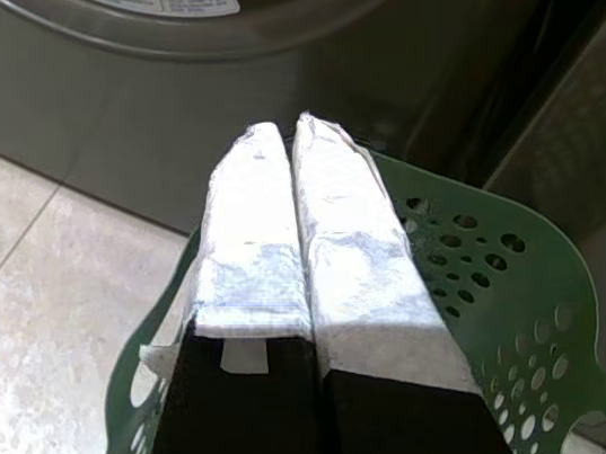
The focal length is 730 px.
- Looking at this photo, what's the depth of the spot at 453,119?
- 580 millimeters
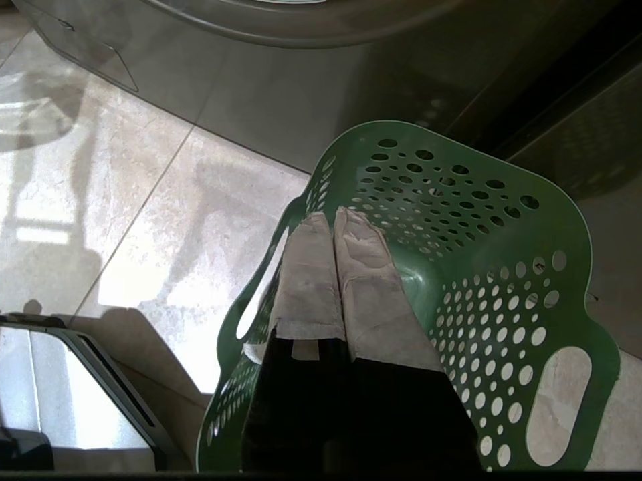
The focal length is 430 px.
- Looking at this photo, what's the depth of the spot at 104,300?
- 641 millimeters
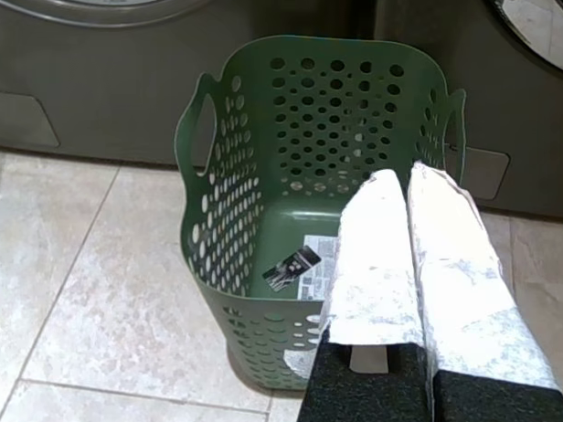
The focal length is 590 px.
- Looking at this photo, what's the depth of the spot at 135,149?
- 1010 millimeters
